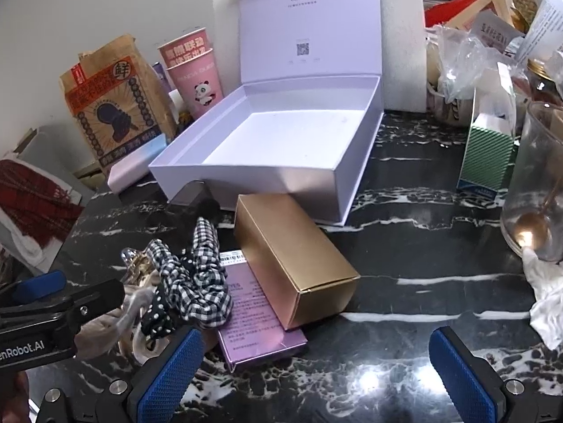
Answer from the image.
Does the gold box @ column 306, row 279 measure wider than 7 centimeters across? -> no
The white box @ column 296, row 131 and the gold box @ column 306, row 279: distance, in centimeters? -> 26.7 centimeters
depth from camera for the gold box @ column 306, row 279
Give it in centimeters. -> 15.0 centimeters
How much distance separates the camera from the white box @ column 296, row 131, in centimeters? -> 34.9 centimeters
